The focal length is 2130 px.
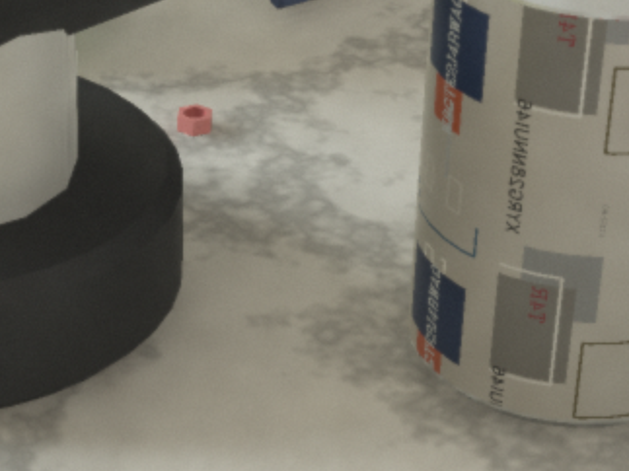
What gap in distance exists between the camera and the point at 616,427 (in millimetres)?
498

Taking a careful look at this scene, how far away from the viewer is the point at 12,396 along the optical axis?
487 millimetres

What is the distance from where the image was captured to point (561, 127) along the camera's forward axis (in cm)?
45.4

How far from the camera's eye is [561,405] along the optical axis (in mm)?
489

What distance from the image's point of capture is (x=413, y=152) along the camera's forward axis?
0.608m

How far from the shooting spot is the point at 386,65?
655 millimetres
